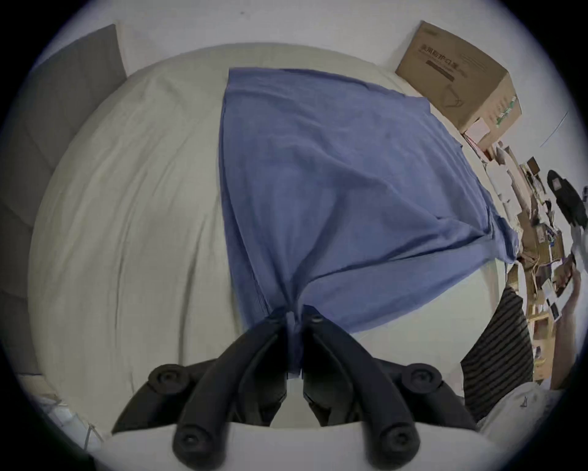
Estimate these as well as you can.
(1) Distance of point x=332, y=277 from the lens?
Solution: 15.1 centimeters
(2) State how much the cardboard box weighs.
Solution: I can't tell the weight of the cardboard box from a photo.
(3) How far do you reckon point x=332, y=277 is from the spot seen at x=333, y=191?
Solution: 8.4 centimeters
(4) Which is farther out, point x=296, y=95 or point x=307, y=214?
Solution: point x=296, y=95
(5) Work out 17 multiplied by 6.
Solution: 17 multiplied by 6 is 102.
(6) Now find how far point x=307, y=214 is from point x=299, y=240.
Solution: 2.5 centimeters
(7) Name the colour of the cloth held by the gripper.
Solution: Blue
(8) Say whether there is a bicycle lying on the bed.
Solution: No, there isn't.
